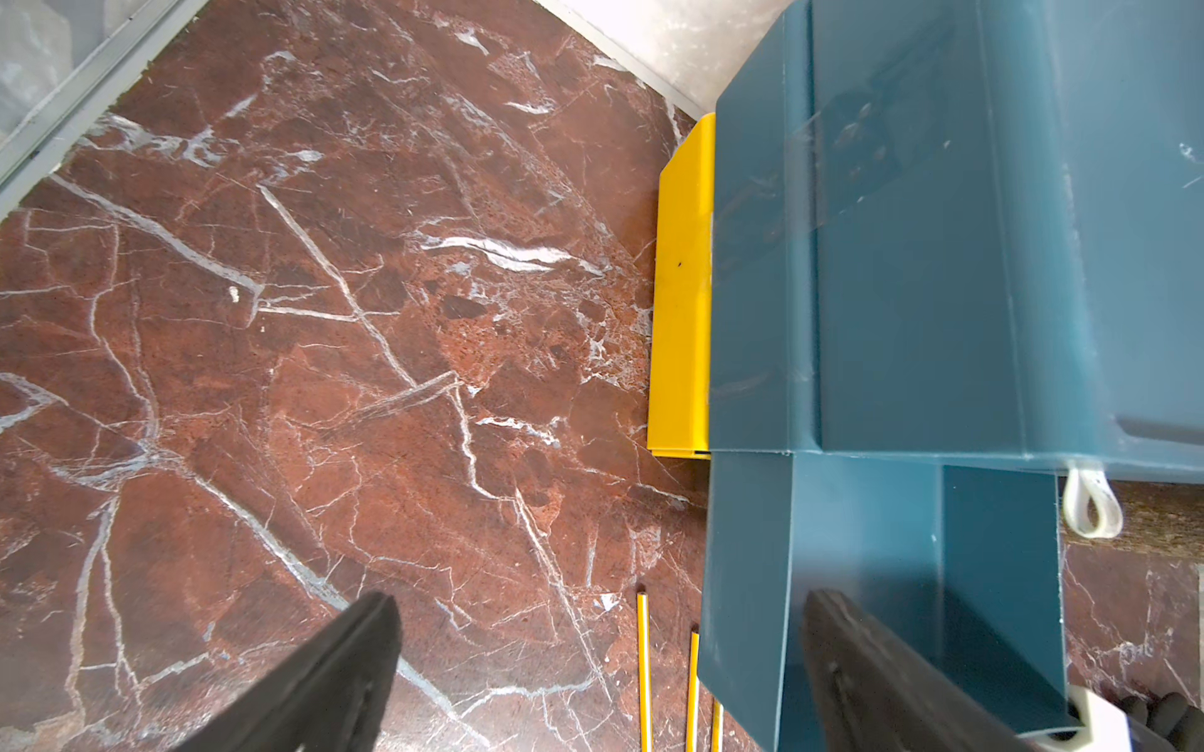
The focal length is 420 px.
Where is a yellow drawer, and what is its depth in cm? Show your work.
Pixel: (681, 292)
Opposite edges: (678, 457), (683, 142)
Size in pixels = sqrt((683 - 678)**2 + (457 - 142)**2) = 315 px
True size ~ 20.2 cm
Distance = focal length * true size / size in pixels = 420 * 20.2 / 315 = 26.9 cm
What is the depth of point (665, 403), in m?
0.273
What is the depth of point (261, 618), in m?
0.219
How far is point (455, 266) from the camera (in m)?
0.281
